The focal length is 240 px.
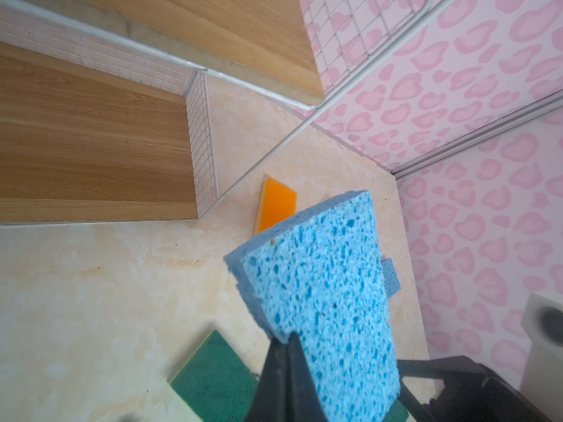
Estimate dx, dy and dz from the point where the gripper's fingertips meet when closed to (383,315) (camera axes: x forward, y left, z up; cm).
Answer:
(3.5, -5.6, -0.3)

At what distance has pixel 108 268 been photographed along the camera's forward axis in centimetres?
26.8

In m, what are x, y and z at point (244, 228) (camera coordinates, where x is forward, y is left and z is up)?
(0.391, 0.062, -0.027)

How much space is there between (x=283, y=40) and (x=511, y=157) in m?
0.768

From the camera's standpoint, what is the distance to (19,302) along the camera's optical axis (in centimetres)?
22.1

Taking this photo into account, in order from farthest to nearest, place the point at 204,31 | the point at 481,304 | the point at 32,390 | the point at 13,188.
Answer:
the point at 481,304
the point at 13,188
the point at 32,390
the point at 204,31

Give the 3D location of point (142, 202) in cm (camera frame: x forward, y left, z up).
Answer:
(29.7, 17.4, 1.0)

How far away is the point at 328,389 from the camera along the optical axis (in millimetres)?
103

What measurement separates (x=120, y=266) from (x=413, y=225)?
81.4 centimetres

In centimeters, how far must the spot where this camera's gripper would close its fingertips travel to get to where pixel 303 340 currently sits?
0.9

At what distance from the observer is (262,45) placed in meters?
0.137

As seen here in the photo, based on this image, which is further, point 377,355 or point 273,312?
point 377,355

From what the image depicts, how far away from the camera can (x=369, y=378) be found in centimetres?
12.2

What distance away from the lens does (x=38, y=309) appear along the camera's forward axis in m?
0.227

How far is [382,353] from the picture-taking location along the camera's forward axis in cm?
12.9

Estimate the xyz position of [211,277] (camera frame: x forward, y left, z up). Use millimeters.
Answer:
(335, 99, -89)

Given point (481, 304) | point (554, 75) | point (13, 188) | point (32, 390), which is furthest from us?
point (481, 304)

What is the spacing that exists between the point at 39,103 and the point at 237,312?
1.088 ft

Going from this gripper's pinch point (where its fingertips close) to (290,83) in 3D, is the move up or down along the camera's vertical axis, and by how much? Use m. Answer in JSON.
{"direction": "up", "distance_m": 0.123}

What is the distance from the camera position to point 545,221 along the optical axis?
552 millimetres

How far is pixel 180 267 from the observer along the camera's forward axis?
12.41 inches

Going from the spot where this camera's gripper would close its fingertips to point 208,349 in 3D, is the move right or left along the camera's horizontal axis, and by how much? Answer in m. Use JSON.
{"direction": "left", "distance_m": 0.089}

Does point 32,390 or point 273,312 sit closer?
point 273,312

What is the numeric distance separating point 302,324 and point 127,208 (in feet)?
0.906

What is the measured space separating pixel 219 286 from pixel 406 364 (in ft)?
0.807

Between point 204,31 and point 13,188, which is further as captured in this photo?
point 13,188

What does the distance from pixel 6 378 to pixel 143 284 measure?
120 mm
